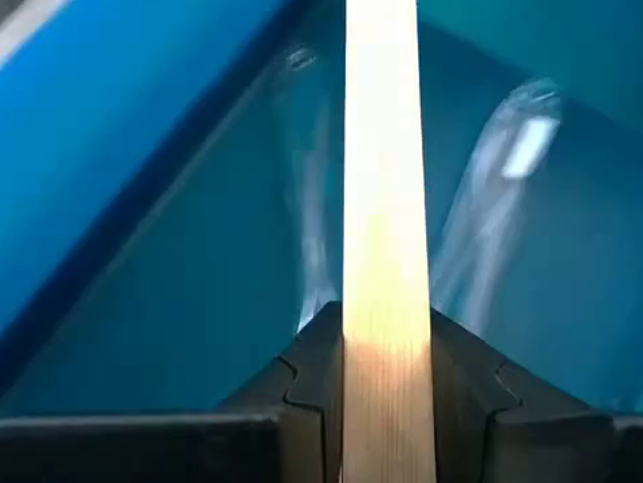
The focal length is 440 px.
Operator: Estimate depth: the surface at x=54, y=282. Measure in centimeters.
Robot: Approximately 12.6 cm
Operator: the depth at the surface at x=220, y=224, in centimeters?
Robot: Approximately 14.3 cm
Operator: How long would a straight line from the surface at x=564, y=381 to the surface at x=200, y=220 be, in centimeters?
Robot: Approximately 12.7 cm
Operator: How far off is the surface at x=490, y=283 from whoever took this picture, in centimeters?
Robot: Approximately 13.9 cm
